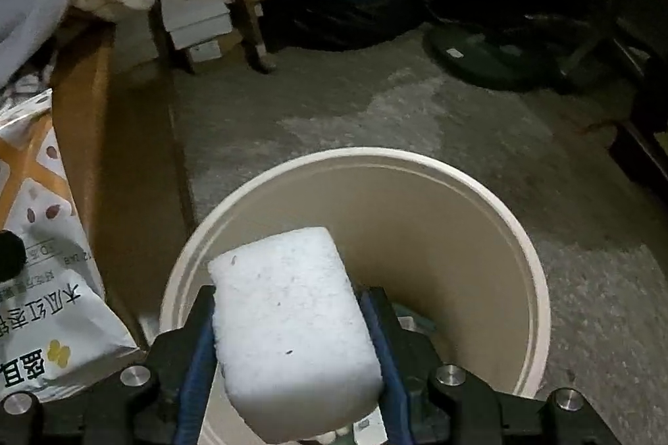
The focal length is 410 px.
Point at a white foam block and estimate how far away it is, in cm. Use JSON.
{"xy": [295, 351], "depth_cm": 9.0}
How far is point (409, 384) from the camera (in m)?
0.078
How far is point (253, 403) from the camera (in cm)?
8.5
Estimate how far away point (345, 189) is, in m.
0.345
